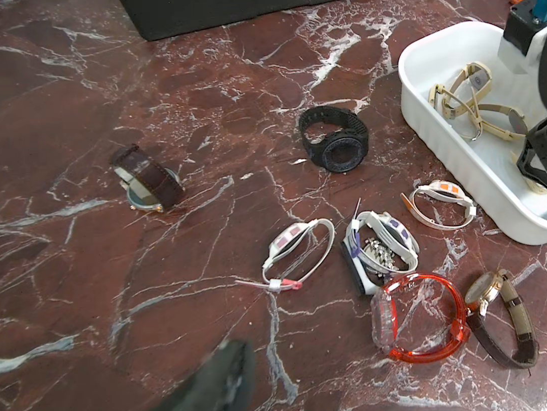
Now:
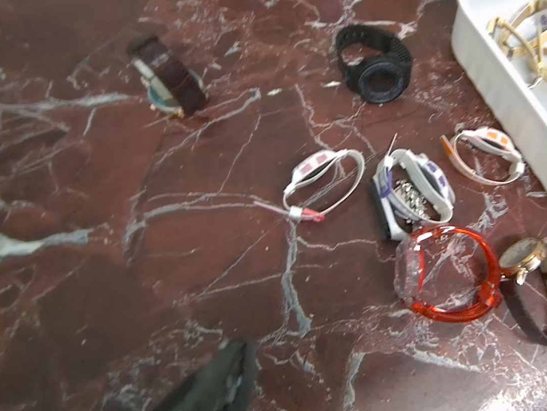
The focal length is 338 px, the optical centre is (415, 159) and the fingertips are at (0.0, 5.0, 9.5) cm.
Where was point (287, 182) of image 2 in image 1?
[265, 257]
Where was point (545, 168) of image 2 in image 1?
[493, 208]
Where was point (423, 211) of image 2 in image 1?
[391, 264]
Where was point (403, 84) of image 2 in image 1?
[362, 153]
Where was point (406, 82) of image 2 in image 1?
[365, 151]
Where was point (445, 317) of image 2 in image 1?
[422, 358]
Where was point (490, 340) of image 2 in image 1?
[466, 374]
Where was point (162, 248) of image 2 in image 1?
[149, 340]
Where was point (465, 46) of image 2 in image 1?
[412, 112]
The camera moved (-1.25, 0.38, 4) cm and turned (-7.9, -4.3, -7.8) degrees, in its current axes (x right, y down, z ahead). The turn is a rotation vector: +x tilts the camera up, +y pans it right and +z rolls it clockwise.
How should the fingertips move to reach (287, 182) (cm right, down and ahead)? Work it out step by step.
In image 1: (265, 257)
Lens distortion: small
With the camera's turn undone = (265, 257) rotated by (7.9, 4.3, 7.8) degrees = (290, 188)
Disparity in y = 188 - 182 = 6 px, too small to triangulate
Depth by eye: about 26.6 cm
Right of the camera: about -10.0 cm
Down from the camera: about 1.6 cm
From the fingertips = (right, down, depth) - fingertips = (-10.0, 1.6, 26.6) - (0.0, 5.0, 9.5) = (-10.0, -3.4, 17.1) cm
Is that point where the fingertips would close? no
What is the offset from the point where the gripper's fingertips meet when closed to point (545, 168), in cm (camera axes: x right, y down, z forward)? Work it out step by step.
In image 1: (493, 208)
Lens distortion: small
With the camera's turn undone = (493, 208) rotated by (7.9, 4.3, 7.8) degrees = (515, 174)
Disparity in x = 515 - 545 = -30 px
Pixels from centre = 515 - 415 = 100 px
Depth = (focal length * move right - pixels from centre * move ahead) / disparity = (338 * (-1.25) - 100 * 4) / (-30) = (-422.5 - 400) / (-30) = -822.5 / (-30) = 27.4 cm
Right of the camera = (x - centre x) * depth / focal length = (545 - 415) * 27.4 / 338 = 10.5 cm
Down from the camera = (y - centre y) * depth / focal length = (168 - 159) * 27.4 / 338 = 0.7 cm
From the fingertips = (right, down, depth) - fingertips = (10.5, 0.7, 27.4) - (0.0, 5.0, 9.5) = (10.5, -4.3, 17.9) cm
Is that point where the fingertips would close? no
